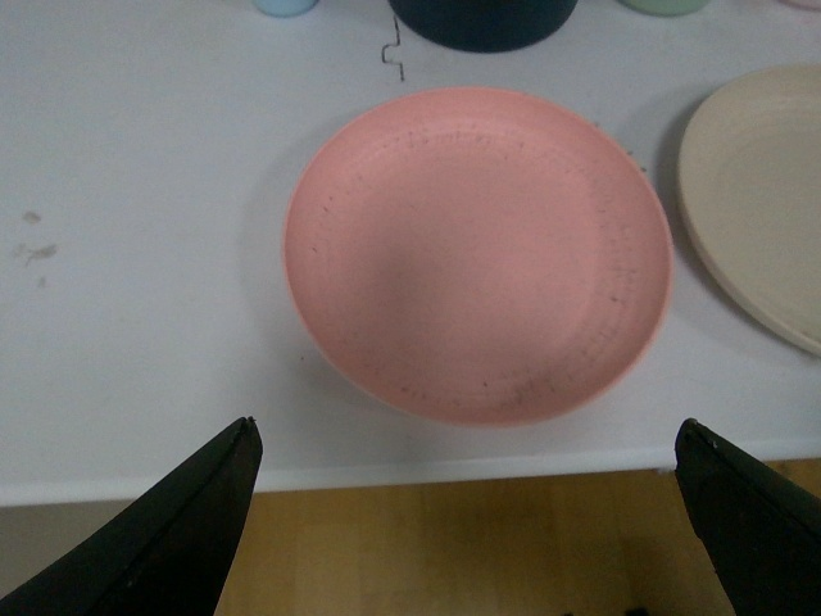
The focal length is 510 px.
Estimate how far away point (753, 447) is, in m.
0.28
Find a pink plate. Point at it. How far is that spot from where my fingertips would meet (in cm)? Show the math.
Where the fingertips would meet: pixel (455, 423), depth ≈ 10.2 cm
Pink plate: pixel (480, 253), depth ≈ 32.5 cm
Ahead = object depth − fingertip depth = 32.5 − 10.2 = 22.3 cm
Right of the fingertips ≈ 3.5 cm
Down from the fingertips ≈ -6.0 cm
Straight-line distance = √(ahead² + right² + down²) = √(22.3² + 3.5² + (-6.0)²) = 23.4 cm
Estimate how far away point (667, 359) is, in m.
0.30
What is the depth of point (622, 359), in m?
0.28
